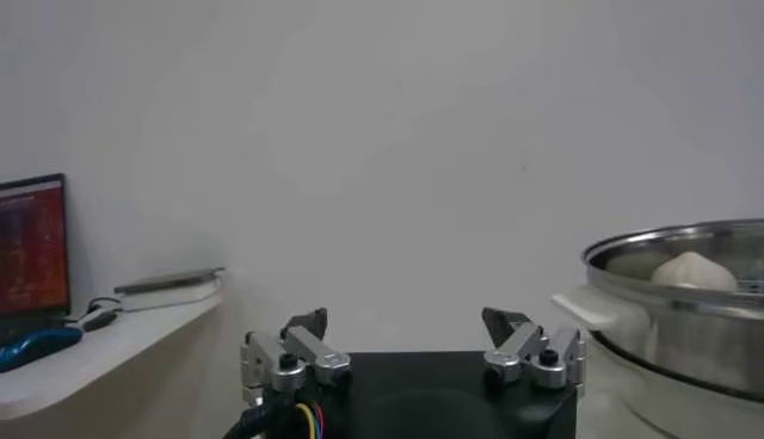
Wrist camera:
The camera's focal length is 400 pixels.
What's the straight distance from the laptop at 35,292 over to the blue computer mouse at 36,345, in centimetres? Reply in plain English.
Straight line: 31.1 centimeters.
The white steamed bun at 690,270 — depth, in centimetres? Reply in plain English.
Depth: 40.1 centimeters.
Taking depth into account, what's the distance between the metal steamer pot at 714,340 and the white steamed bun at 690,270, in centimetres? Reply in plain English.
Looks like 17.1 centimeters.
